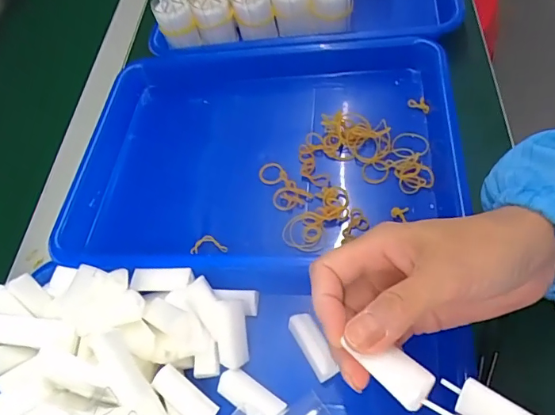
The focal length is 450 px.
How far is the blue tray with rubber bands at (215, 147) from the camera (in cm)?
41.9
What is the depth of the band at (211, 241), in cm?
37.4
